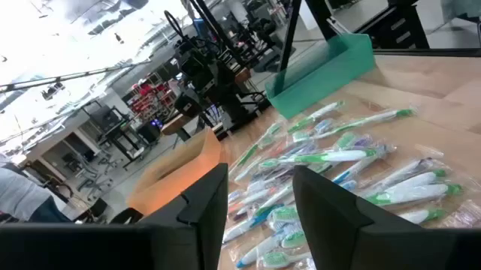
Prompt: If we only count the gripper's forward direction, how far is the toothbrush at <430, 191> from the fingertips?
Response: 10.6 centimeters

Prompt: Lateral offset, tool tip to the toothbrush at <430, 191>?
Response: Right by 17.2 centimeters

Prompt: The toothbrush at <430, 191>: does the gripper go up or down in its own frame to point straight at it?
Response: Down

